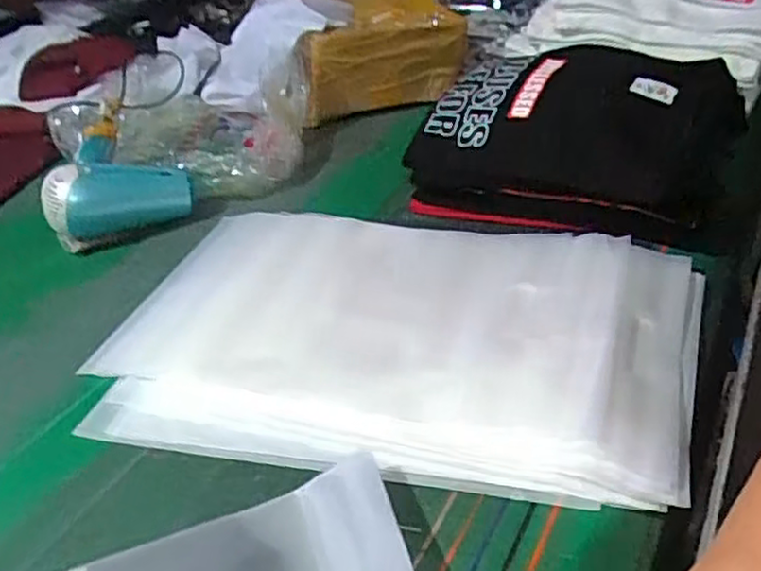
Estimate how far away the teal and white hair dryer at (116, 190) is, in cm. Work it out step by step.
Endpoints: (40, 192), (194, 192)
Physical span: about 17.2 cm
Span in the image = 194 - 40 = 154 px
Focal length: about 700 px
Distance = focal length * physical span / span in the image = 700 * 17.2 / 154 = 78.2 cm
